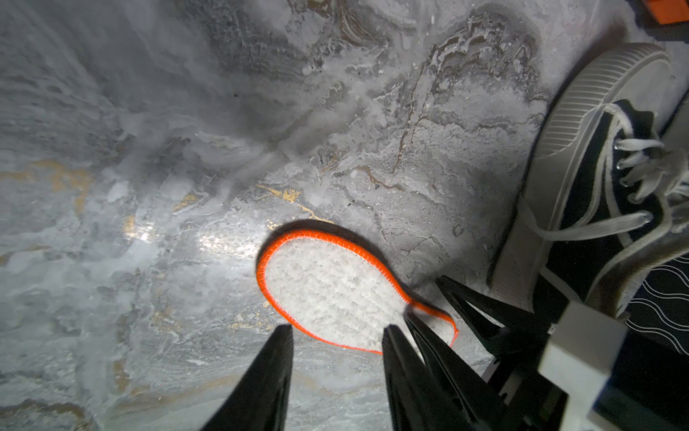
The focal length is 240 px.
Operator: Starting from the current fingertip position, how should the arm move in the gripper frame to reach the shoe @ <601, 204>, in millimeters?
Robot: About 211 millimetres to the right, 1 millimetre up and 110 millimetres forward.
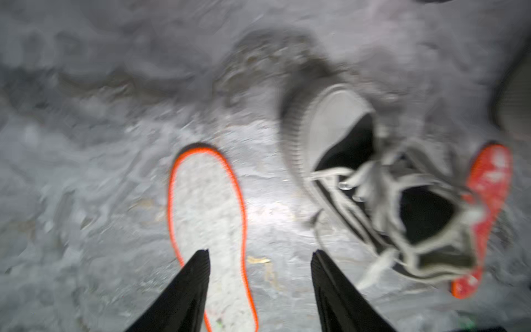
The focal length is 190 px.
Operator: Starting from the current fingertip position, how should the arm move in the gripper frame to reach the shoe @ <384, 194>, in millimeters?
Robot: About 94 millimetres to the right, 1 millimetre up and 52 millimetres forward.
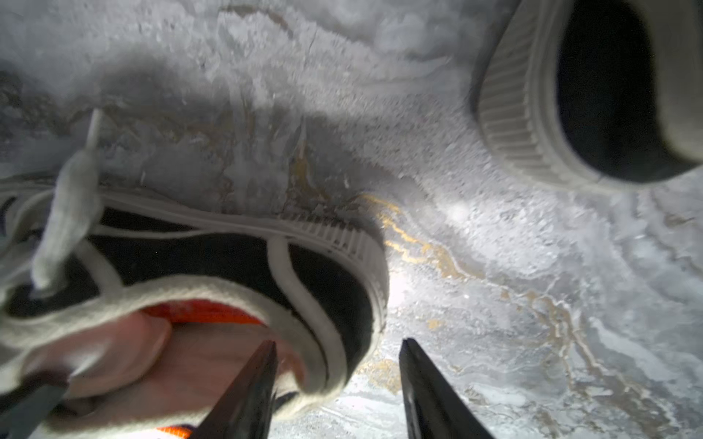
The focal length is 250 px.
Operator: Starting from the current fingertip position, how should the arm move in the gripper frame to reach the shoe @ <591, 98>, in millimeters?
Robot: About 76 millimetres to the right, 84 millimetres up and 19 millimetres forward.
